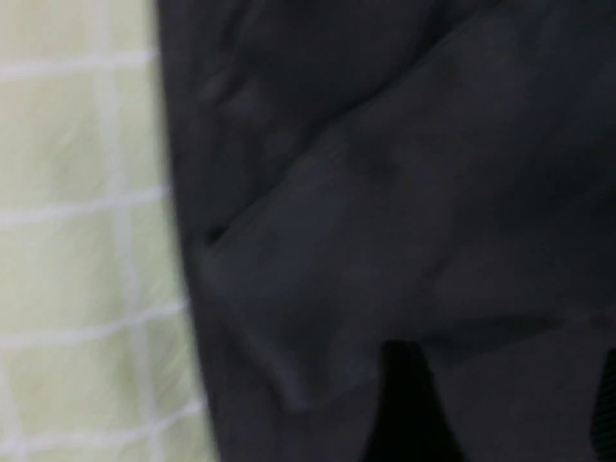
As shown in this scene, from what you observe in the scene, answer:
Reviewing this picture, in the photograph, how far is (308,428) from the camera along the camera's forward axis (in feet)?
0.74

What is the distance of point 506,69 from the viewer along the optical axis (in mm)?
188

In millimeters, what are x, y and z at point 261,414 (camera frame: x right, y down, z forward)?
(-18, 69, 217)

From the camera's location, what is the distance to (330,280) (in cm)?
20.4

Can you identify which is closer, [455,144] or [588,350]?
[455,144]

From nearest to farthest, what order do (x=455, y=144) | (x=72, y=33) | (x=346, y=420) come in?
1. (x=72, y=33)
2. (x=455, y=144)
3. (x=346, y=420)

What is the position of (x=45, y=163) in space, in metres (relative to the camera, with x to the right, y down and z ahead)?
(-0.080, -0.020, 0.176)

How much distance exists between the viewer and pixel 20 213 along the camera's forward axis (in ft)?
0.59

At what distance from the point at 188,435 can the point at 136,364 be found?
1.40 inches

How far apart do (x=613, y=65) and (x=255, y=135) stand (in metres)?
0.12

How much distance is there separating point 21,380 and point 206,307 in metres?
0.07

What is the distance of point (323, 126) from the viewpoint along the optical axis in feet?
0.61

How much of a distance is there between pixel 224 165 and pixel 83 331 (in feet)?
0.25

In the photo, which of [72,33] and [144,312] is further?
[144,312]

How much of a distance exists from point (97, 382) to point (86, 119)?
0.09 meters

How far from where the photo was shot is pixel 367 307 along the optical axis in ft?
0.69

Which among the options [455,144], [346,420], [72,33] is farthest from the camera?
[346,420]

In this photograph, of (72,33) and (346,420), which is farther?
(346,420)

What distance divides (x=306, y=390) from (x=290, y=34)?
12.5cm

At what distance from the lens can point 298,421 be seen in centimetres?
22.3

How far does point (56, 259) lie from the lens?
187 millimetres

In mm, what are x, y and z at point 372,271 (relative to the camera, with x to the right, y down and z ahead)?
(23, 15, 206)

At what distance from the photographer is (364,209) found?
197mm
